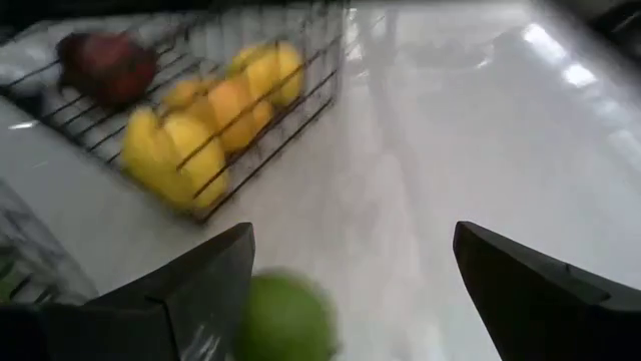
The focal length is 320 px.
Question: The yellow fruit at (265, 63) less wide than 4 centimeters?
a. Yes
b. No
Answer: b

